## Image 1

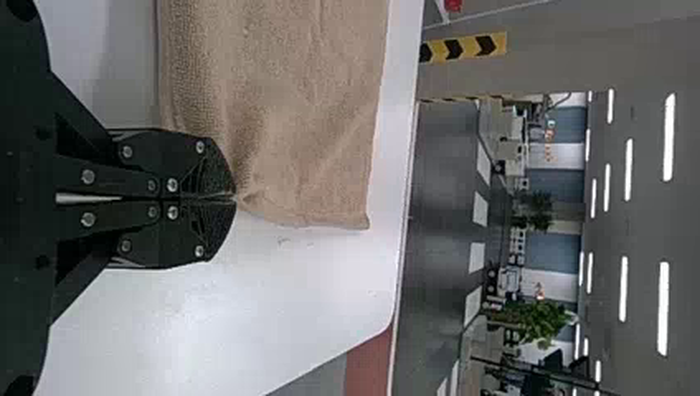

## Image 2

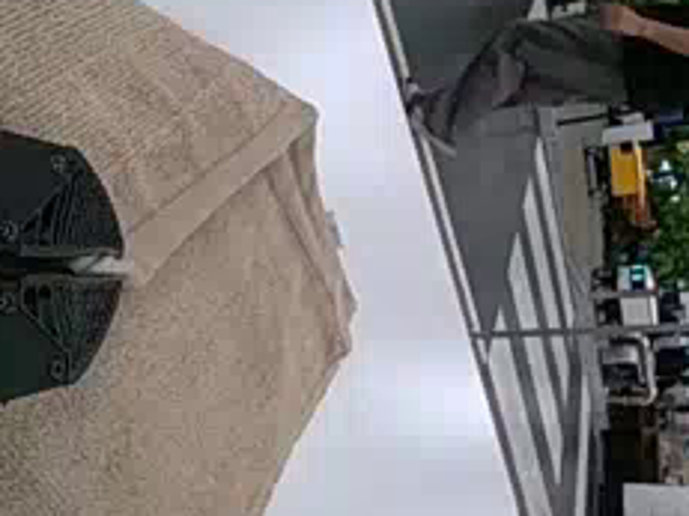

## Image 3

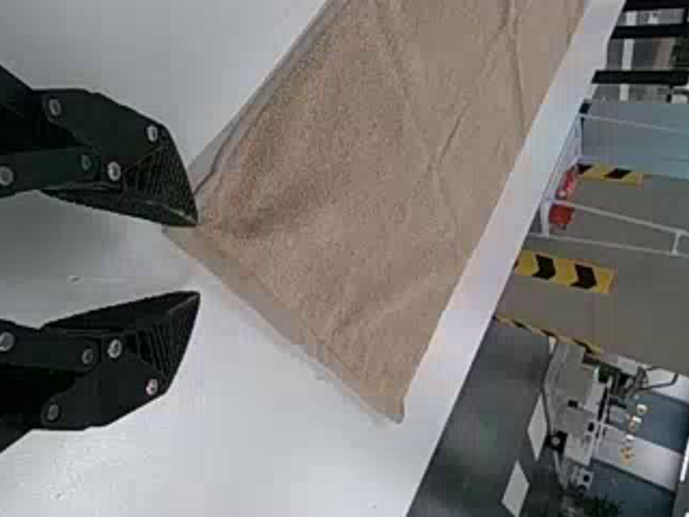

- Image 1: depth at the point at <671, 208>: 5.01 meters
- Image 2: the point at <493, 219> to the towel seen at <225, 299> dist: 4.30 meters
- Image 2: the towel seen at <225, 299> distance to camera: 0.28 meters
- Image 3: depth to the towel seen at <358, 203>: 0.35 meters
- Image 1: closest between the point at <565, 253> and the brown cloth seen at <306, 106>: The brown cloth seen at <306, 106>
